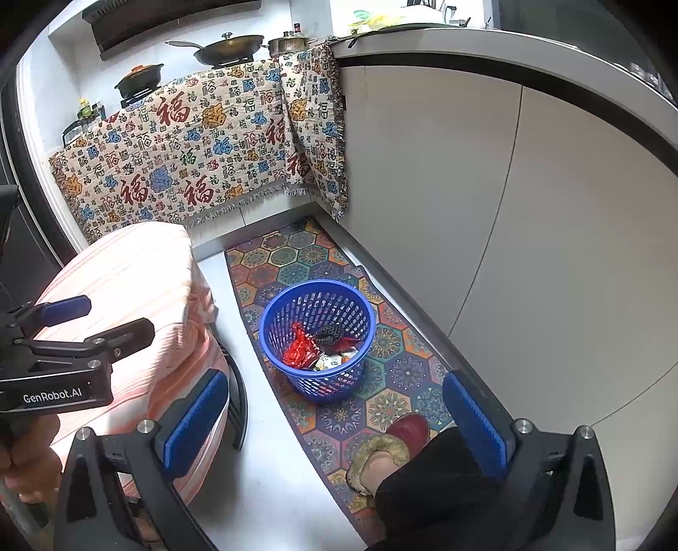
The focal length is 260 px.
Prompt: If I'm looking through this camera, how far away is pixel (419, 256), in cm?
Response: 70cm

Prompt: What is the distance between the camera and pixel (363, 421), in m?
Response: 0.66m

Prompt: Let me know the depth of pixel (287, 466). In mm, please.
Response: 557mm

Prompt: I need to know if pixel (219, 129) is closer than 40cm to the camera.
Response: no

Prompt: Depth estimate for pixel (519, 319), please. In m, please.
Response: 0.45m

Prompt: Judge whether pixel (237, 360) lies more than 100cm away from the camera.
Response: no

